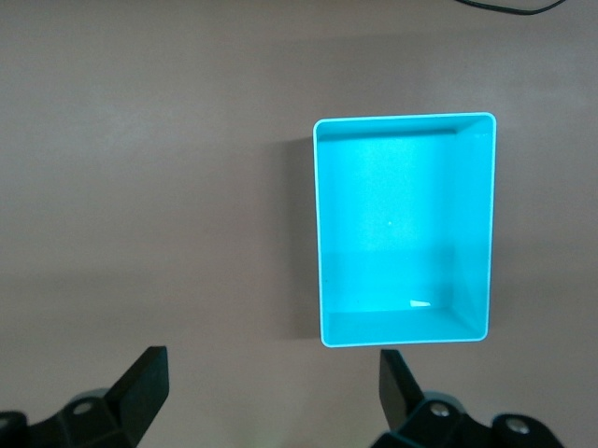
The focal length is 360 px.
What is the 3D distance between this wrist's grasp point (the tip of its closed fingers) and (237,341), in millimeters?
483

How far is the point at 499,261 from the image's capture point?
0.591 metres

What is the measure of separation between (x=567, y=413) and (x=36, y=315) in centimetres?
93.4

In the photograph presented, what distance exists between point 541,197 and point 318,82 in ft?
1.314

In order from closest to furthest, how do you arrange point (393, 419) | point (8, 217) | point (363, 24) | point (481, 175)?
1. point (393, 419)
2. point (481, 175)
3. point (363, 24)
4. point (8, 217)

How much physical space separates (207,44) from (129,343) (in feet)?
1.673

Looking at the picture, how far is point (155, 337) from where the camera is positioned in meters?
0.617

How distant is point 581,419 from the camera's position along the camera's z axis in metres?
0.625

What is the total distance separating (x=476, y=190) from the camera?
1.704ft

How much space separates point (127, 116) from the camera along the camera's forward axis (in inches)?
22.35

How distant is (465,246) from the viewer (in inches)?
21.73

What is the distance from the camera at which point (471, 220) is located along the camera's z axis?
535mm

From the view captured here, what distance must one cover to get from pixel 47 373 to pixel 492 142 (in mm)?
805

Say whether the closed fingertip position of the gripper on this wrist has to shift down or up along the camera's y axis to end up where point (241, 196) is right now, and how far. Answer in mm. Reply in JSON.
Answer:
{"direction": "up", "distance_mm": 106}

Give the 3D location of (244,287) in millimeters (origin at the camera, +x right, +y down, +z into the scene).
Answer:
(-95, 104, 603)

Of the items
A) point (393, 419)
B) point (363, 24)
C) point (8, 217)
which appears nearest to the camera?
point (393, 419)

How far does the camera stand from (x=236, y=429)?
2.097 feet

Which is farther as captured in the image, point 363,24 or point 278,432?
point 278,432

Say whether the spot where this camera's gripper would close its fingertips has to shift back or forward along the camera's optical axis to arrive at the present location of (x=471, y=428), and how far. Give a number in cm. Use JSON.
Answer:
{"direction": "back", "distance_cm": 6.2}

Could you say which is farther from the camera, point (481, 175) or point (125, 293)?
point (125, 293)

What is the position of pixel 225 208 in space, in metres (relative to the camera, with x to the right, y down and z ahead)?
(-0.122, -0.027, 0.586)

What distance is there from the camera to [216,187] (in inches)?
22.88

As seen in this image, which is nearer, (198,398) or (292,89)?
(292,89)

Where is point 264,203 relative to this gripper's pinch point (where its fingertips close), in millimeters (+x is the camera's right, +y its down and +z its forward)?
(-48, -96, 420)

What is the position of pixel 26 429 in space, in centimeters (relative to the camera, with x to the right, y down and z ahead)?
(-7.9, 5.9, 10.3)

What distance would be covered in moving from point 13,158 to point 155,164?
232mm

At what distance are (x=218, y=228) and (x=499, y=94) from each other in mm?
490
